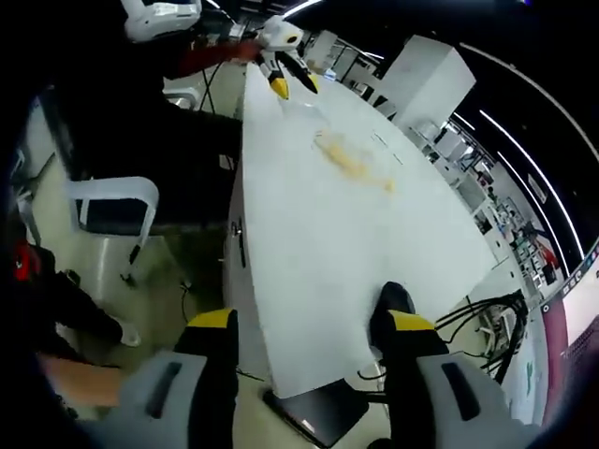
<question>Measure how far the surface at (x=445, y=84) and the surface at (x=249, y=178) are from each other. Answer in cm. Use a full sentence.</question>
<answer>The 3D distance between the surface at (x=445, y=84) and the surface at (x=249, y=178) comes to 389.6 cm.</answer>
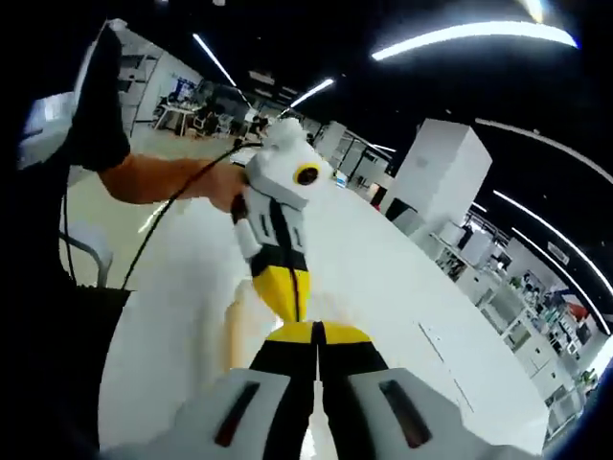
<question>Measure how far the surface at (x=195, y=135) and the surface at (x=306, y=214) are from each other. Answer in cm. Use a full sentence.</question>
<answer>The 3D distance between the surface at (x=195, y=135) and the surface at (x=306, y=214) comes to 548.7 cm.</answer>
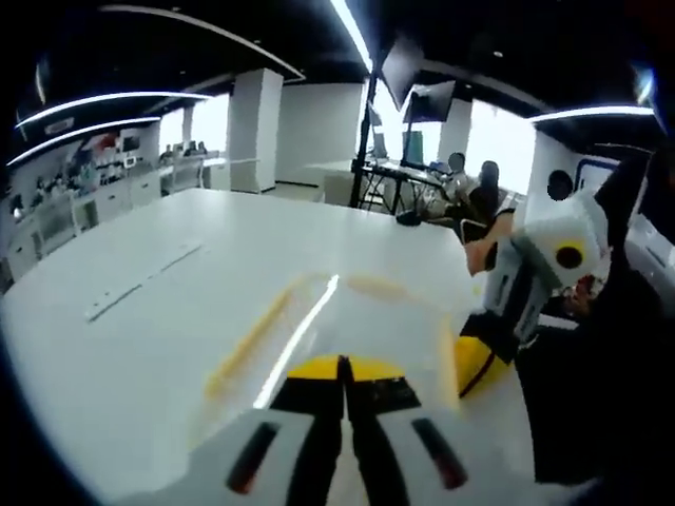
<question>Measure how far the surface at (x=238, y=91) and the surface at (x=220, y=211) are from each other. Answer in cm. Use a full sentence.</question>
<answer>The 3D distance between the surface at (x=238, y=91) and the surface at (x=220, y=211) comes to 436.7 cm.</answer>
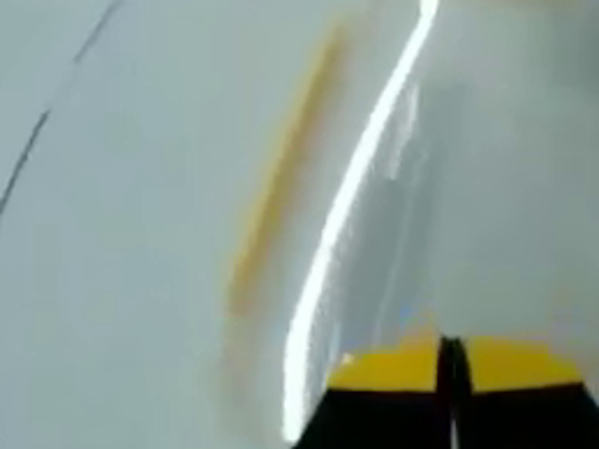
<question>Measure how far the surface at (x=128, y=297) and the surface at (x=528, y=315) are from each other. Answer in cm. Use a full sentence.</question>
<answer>The 3D distance between the surface at (x=128, y=297) and the surface at (x=528, y=315) comes to 21.5 cm.</answer>
